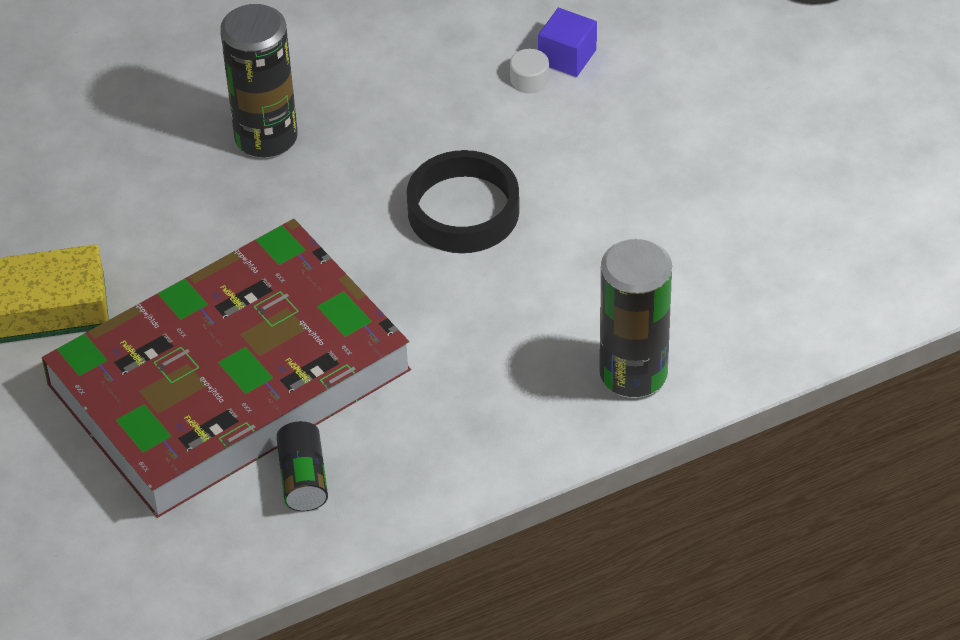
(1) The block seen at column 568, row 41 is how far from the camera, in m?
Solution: 2.43 metres
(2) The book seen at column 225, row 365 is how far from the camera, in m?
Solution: 2.22 metres
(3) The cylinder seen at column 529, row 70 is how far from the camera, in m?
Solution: 2.43 metres
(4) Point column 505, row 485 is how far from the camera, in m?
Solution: 2.19 metres
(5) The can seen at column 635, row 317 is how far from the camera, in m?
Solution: 2.16 metres
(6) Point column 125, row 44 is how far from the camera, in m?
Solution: 2.50 metres
